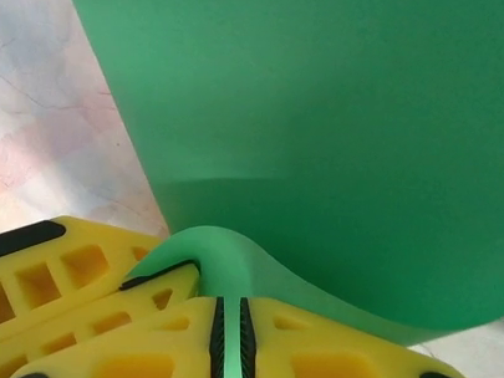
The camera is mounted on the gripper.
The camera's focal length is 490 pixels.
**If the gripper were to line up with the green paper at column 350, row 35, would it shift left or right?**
right

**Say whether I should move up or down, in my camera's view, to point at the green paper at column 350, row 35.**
up

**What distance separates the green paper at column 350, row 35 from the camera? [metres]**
0.07 m

